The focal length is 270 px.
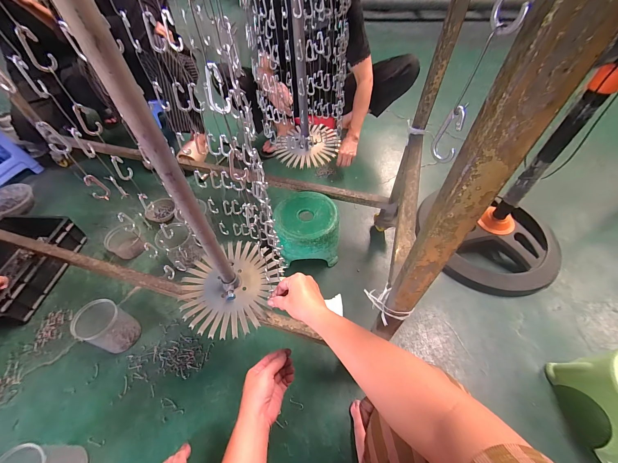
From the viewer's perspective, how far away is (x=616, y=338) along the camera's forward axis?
29.98 inches

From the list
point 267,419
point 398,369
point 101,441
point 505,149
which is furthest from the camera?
point 101,441

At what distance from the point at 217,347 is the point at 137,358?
21.9 cm

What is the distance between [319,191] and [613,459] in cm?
95.9

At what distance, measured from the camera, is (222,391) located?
0.703m

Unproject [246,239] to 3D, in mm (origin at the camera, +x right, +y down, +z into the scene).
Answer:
(-137, 17, 591)

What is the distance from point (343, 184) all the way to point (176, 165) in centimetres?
90.7

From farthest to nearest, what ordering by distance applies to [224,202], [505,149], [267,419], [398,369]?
[224,202], [267,419], [398,369], [505,149]

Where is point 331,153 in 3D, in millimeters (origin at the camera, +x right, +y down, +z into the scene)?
(68, -236, 804)

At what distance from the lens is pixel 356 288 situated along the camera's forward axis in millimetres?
852

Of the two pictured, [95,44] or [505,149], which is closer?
[505,149]

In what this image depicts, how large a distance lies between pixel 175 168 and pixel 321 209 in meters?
0.578

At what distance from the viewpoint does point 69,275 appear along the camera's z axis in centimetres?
90.0

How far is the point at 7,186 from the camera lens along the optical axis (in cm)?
111.9

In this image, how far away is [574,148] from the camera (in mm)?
641

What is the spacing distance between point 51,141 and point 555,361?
200.3 cm

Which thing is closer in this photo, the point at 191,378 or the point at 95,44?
the point at 95,44

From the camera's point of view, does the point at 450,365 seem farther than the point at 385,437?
Yes

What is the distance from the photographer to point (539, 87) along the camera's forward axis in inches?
5.33

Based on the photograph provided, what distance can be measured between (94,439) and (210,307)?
47.3cm

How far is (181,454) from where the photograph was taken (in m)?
0.587

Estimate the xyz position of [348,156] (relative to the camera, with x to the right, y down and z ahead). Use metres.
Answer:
(0.164, -0.306, 1.096)

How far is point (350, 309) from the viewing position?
0.817 m
